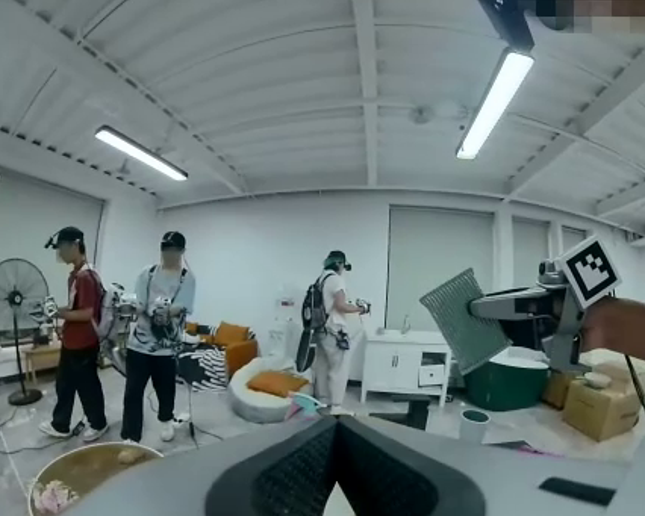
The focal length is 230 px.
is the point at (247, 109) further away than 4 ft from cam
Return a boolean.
True

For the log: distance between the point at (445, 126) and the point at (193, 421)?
Approx. 11.9 ft.

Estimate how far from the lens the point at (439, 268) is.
Approx. 9.5 ft.

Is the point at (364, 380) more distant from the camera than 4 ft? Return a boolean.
True

